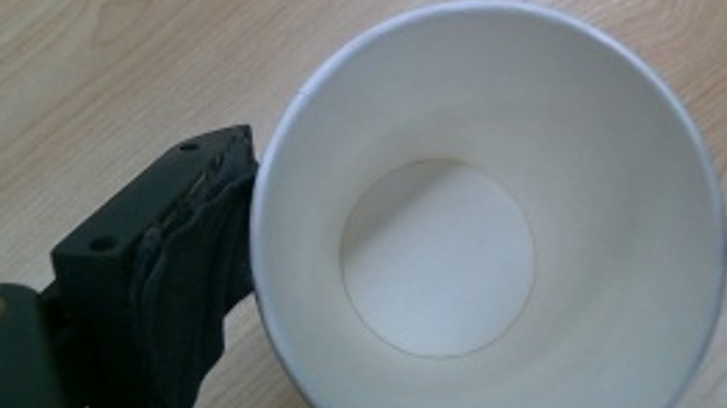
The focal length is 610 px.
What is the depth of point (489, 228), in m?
0.164
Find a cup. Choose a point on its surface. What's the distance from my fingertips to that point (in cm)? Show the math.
Where the fingertips would meet: at (492, 189), depth: about 11.4 cm
Cup: at (486, 226), depth: about 16.5 cm
Forward = object depth - fingertip depth = 16.5 - 11.4 = 5.1 cm
Right of the fingertips: about 0.3 cm
Down from the fingertips: about 1.3 cm
Distance = sqrt(forward^2 + right^2 + down^2) = sqrt(5.1^2 + 0.3^2 + 1.3^2) = 5.3 cm
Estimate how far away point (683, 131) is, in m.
0.084
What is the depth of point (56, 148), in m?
0.164
